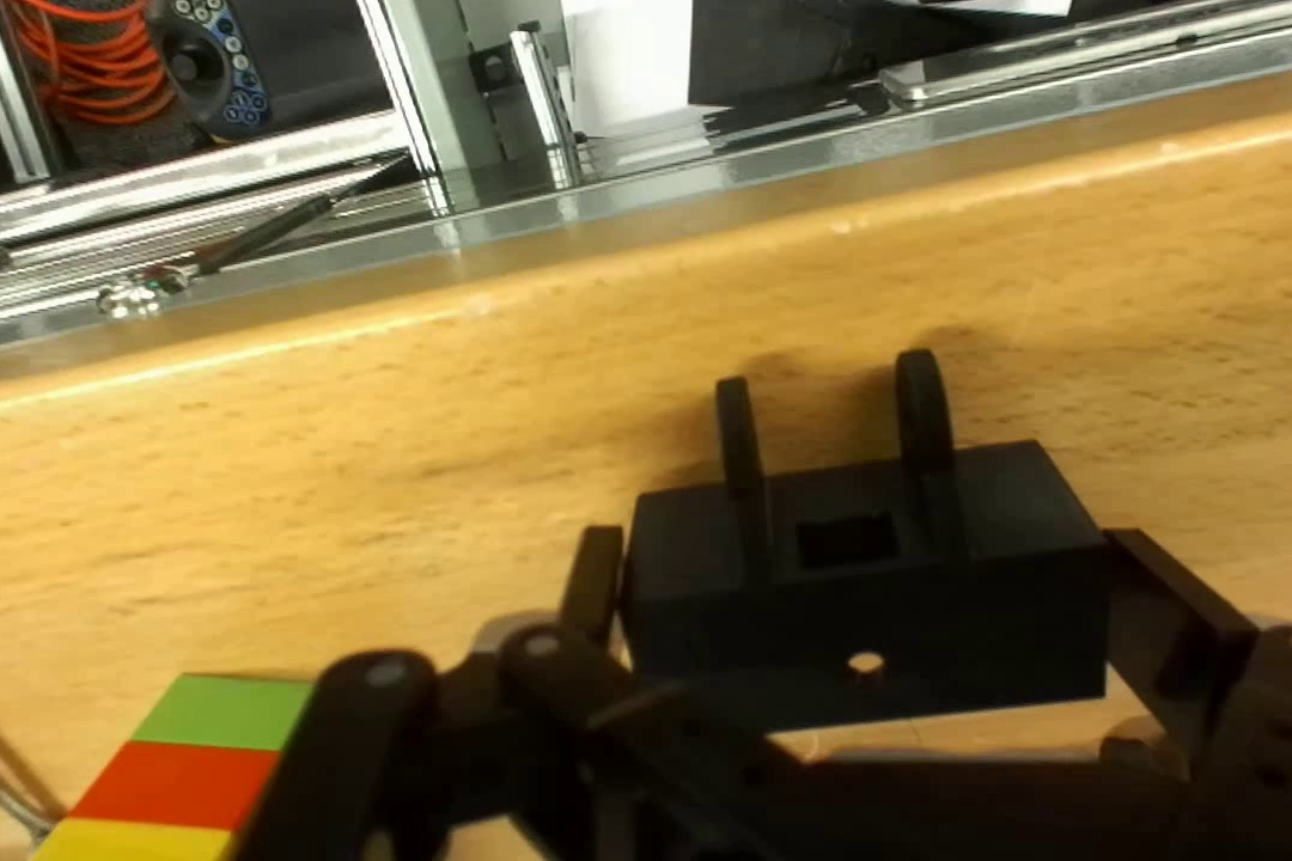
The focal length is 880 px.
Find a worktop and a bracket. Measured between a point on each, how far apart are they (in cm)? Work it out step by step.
Worktop: at (379, 478), depth ≈ 17.1 cm
Bracket: at (864, 602), depth ≈ 13.2 cm
Offset across the image ≈ 8.8 cm
Depth offset = 17.1 − 13.2 = 3.9 cm
Total distance = √(offset across the image² + depth offset²) = √(8.8² + 3.9²) = 9.6 cm
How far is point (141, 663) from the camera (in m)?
0.20
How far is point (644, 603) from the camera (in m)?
0.13
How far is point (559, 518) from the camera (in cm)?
17.4
